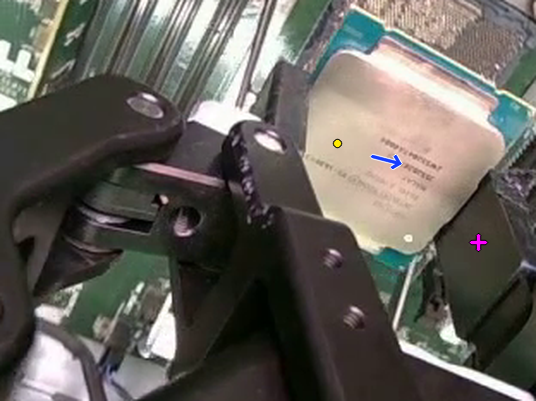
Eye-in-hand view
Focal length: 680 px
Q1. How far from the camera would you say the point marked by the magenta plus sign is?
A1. It's 13.9 centimeters away.

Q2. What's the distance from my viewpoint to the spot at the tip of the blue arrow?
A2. Close to 14.5 centimeters.

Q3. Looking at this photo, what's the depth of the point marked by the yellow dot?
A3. The depth is 14.4 centimeters.

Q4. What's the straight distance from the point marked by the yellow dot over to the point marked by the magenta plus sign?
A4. Roughly 3.6 centimeters.

